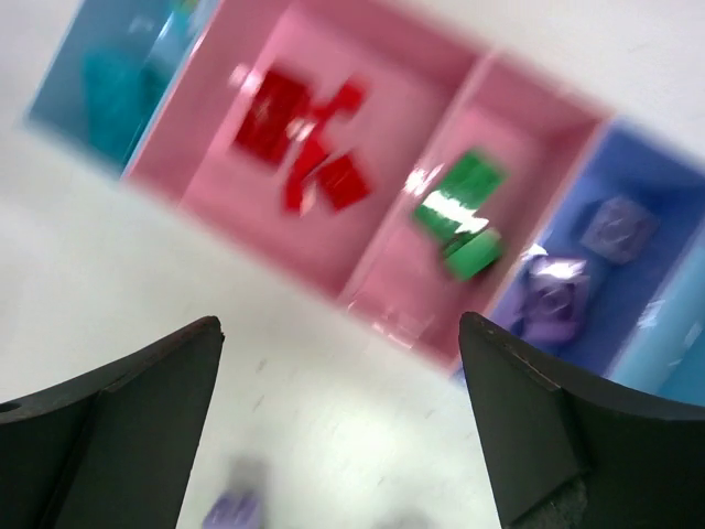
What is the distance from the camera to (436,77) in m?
0.29

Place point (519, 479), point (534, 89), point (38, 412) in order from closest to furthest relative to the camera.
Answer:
point (38, 412)
point (519, 479)
point (534, 89)

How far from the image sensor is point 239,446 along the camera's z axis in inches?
13.06

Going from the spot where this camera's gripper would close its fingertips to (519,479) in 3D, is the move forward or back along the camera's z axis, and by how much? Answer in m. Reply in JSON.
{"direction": "back", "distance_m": 0.053}

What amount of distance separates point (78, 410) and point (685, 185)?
303 mm

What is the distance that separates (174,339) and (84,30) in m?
0.25

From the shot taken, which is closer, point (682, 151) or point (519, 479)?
point (519, 479)

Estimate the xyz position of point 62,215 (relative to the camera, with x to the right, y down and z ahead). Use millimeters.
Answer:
(-229, -41, 337)

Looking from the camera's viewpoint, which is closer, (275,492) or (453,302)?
(453,302)

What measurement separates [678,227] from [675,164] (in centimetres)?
3.9

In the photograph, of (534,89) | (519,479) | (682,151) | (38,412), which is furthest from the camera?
(682,151)

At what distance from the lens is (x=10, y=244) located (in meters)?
0.34

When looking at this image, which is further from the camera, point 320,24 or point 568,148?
point 320,24

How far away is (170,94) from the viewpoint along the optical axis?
0.826 ft

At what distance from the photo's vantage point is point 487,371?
0.383ft

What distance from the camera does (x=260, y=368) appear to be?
0.33 m

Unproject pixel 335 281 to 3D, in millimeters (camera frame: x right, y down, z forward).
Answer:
(-14, 10, 317)

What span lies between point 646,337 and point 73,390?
336 millimetres

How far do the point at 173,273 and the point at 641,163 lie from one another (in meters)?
0.32

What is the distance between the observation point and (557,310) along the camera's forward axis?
11.18 inches

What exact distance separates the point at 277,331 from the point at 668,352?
10.89 inches

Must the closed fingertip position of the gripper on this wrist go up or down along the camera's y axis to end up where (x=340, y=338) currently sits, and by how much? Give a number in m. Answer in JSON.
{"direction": "down", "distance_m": 0.033}

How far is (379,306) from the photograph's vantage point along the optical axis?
315mm

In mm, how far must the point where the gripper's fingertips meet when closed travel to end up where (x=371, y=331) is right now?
173

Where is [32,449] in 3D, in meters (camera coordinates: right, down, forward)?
(-0.047, 0.027, 0.063)

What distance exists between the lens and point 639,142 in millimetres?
233

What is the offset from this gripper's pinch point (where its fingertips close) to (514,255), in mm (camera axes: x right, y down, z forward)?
(97, -26, 99)
